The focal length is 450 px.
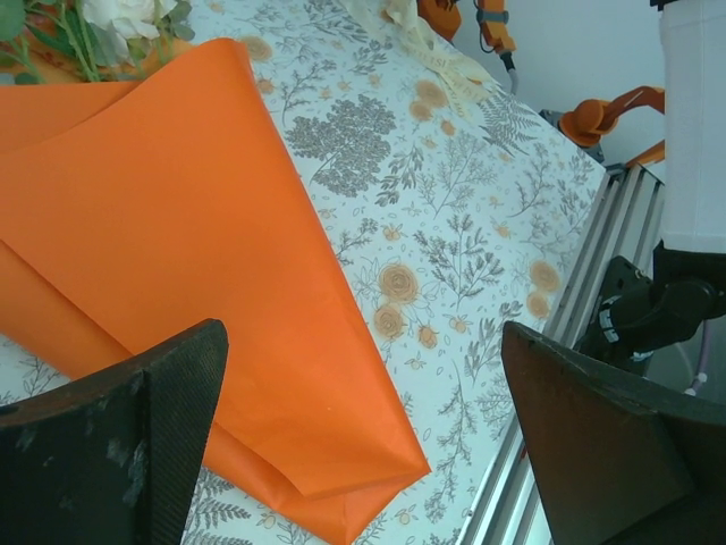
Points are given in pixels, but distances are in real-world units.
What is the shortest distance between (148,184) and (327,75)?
27.2 centimetres

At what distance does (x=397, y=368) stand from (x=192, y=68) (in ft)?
0.990

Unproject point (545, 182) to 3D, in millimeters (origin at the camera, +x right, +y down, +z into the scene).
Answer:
(237, -116, 562)

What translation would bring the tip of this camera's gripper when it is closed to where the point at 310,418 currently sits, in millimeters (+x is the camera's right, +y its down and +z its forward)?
(-34, 78, 148)

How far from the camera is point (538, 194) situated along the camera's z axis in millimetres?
544

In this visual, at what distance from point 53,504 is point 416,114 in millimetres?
528

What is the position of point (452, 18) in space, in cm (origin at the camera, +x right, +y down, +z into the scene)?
(14.2, -38.8, 67.2)

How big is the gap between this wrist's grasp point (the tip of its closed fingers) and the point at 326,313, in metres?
0.188

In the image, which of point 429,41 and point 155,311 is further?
point 429,41

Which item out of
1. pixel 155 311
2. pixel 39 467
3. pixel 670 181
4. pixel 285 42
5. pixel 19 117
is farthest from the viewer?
pixel 285 42

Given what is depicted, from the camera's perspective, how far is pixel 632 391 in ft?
0.277

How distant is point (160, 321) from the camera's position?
0.283m

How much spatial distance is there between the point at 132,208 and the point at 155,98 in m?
0.100

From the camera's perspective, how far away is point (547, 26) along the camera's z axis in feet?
2.008

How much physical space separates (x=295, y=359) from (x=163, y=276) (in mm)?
105

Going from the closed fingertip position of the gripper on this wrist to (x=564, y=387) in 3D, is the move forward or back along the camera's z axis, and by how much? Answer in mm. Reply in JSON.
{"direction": "back", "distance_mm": 49}

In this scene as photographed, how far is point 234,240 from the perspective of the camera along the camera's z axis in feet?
1.076

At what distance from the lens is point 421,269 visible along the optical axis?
430 mm

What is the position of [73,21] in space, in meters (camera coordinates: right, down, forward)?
(-0.244, -0.216, 0.376)

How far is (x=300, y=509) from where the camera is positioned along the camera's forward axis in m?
0.284

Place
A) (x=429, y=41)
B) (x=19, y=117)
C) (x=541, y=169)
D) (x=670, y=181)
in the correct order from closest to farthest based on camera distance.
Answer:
(x=19, y=117)
(x=670, y=181)
(x=541, y=169)
(x=429, y=41)

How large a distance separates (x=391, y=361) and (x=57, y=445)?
321 millimetres

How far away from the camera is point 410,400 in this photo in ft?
1.202

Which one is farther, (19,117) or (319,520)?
(19,117)

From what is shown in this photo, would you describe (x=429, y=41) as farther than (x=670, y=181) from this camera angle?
Yes

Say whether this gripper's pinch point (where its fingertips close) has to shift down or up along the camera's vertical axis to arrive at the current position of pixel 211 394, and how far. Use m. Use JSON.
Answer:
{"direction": "down", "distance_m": 0.018}

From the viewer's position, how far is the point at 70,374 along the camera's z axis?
272mm
